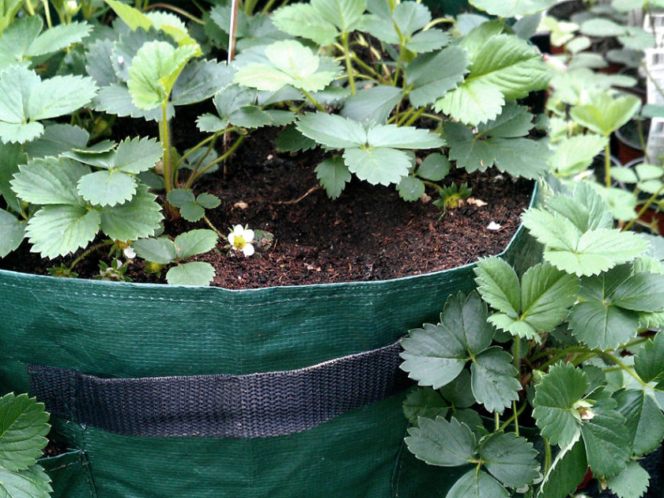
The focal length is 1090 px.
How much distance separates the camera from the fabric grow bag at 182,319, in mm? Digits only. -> 558
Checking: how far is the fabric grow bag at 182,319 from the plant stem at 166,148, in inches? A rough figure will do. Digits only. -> 5
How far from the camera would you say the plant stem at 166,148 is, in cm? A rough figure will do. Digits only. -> 63
